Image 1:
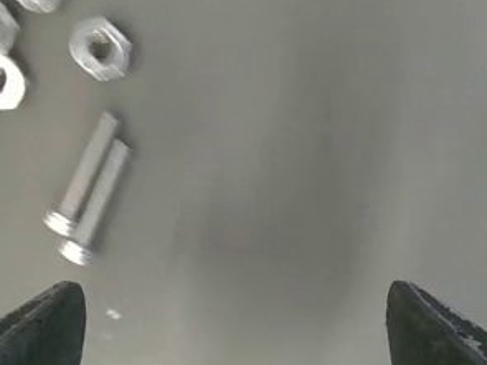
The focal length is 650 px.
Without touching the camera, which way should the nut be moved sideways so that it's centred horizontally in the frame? right
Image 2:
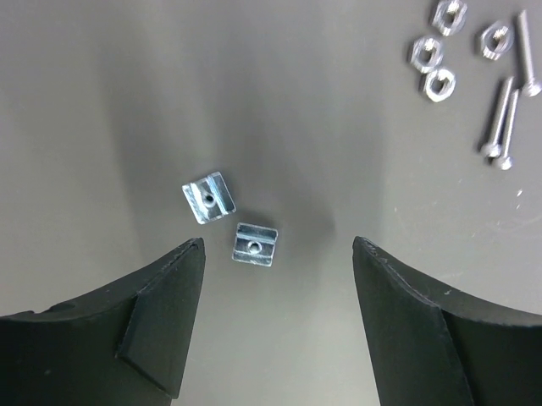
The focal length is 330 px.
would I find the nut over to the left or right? right
